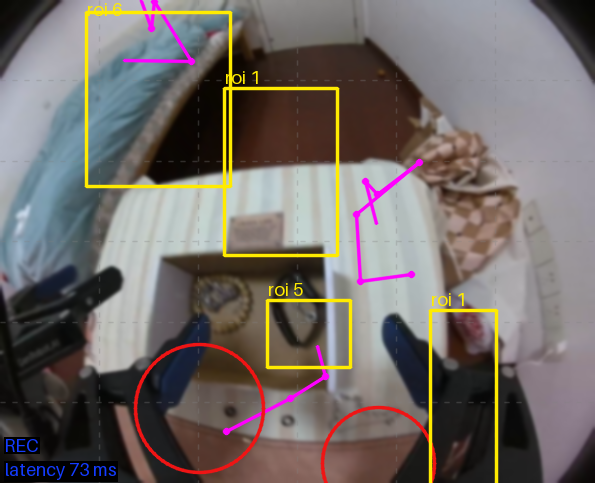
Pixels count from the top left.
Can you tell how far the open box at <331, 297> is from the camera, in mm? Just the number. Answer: 174
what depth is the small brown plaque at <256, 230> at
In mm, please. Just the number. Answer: 291
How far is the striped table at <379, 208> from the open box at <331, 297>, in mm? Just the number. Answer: 156
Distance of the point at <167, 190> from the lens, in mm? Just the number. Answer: 354
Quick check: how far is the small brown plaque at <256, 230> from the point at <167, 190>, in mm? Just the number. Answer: 206
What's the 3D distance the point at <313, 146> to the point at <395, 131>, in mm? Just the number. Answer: 413
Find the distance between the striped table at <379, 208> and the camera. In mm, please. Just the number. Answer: 274
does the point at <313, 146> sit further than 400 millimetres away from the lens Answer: Yes.
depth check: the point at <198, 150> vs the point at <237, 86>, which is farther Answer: point at <237, 86>
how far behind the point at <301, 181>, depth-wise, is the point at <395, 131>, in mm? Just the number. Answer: 605
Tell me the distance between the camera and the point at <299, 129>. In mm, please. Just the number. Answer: 995
